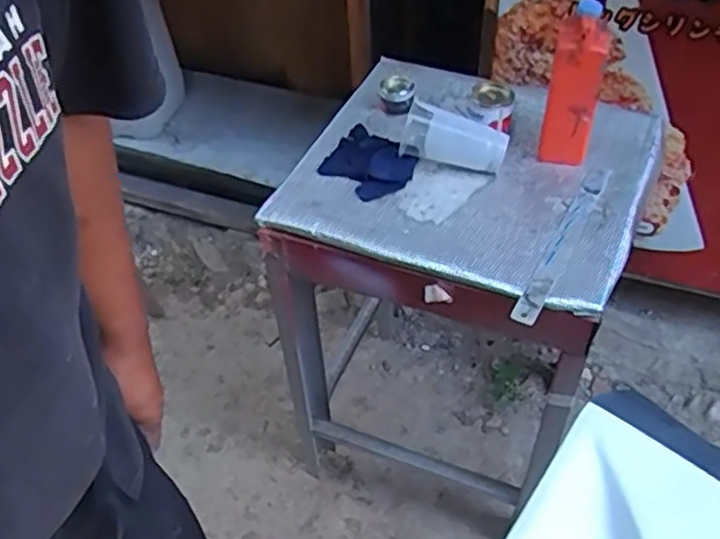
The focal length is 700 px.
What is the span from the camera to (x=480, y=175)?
105.9 cm

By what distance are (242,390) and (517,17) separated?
1034 millimetres

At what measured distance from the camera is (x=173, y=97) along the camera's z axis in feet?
7.099

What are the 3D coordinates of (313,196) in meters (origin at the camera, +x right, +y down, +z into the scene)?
(-0.068, -0.106, 1.055)

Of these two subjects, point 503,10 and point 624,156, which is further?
point 503,10

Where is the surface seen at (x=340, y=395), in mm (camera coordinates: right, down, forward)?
(-48, 310, 1668)

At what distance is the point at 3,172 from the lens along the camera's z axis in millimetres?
255

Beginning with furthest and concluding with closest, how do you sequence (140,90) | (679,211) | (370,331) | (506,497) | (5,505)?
(370,331) > (679,211) > (506,497) > (140,90) > (5,505)

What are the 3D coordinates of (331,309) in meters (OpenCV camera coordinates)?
(-0.074, 0.110, 1.856)

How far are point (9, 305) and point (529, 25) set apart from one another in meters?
1.250

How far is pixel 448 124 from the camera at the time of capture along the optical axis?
1052 mm

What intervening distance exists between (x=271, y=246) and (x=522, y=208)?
0.369 m

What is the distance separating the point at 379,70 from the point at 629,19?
440mm

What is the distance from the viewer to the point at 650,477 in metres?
0.581

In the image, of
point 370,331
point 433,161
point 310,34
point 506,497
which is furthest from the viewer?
point 310,34

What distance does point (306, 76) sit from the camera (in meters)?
2.071

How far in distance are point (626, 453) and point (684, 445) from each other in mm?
48

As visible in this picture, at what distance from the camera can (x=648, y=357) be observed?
161.2 centimetres

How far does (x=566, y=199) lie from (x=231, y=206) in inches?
47.44

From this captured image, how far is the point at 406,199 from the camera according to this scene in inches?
40.54

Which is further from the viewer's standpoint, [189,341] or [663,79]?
[189,341]

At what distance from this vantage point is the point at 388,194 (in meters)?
1.039

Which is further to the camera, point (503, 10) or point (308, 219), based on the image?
point (503, 10)
